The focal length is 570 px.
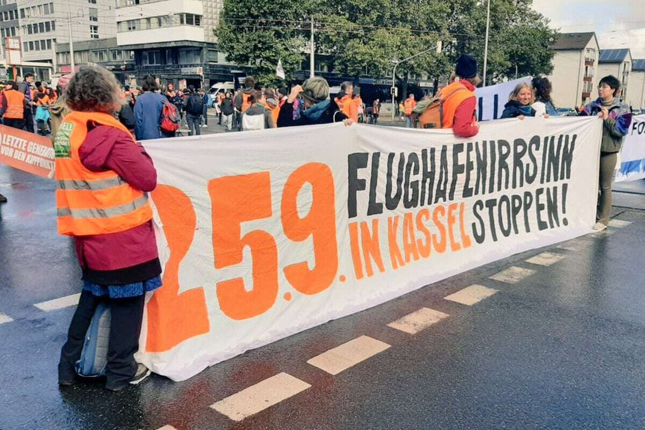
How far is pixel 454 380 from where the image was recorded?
349cm

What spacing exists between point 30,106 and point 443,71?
46175 mm

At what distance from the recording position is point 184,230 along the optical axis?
11.9 ft

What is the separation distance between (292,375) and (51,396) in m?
1.39

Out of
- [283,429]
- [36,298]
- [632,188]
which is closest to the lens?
[283,429]

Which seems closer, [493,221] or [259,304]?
[259,304]

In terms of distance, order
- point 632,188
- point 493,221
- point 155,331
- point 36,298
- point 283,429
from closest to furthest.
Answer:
point 283,429 → point 155,331 → point 36,298 → point 493,221 → point 632,188

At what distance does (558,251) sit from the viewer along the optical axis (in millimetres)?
6523

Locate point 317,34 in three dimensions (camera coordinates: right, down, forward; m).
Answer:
(-0.43, -16.88, 53.59)

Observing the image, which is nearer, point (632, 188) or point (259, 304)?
point (259, 304)

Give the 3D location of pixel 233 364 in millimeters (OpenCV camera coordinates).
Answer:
(-582, 970, 3721)

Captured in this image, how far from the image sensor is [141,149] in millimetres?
3252

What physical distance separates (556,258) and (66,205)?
5035 millimetres

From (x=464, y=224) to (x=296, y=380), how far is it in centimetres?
300

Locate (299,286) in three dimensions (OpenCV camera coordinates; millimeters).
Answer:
(-173, 544, 4340)

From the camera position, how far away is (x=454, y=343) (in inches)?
159

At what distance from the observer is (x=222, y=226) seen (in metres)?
3.83

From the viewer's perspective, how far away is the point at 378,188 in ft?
16.2

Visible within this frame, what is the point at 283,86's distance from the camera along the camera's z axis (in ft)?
173

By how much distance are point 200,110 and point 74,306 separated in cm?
1427

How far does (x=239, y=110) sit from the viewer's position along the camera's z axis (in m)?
20.7

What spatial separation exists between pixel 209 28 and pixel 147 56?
8748 millimetres

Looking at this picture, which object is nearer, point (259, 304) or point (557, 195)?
point (259, 304)
